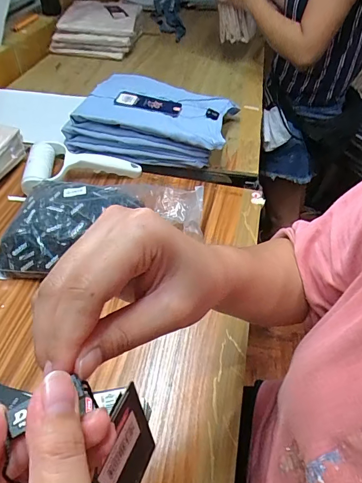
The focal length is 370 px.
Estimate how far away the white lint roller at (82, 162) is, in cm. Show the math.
Edges: (21, 185), (141, 166)
True span: about 20.7 cm
Apparent span = sqrt((141 - 21)^2 + (185 - 166)^2) = 121 px
Depth = focal length * true span / apparent span = 370 * 20.7 / 121 = 63.3 cm
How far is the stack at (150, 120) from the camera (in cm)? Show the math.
Edges: (71, 112), (225, 141)
True span: about 29.8 cm
Apparent span = sqrt((225 - 71)^2 + (141 - 112)^2) = 157 px
Depth = focal length * true span / apparent span = 370 * 29.8 / 157 = 70.2 cm
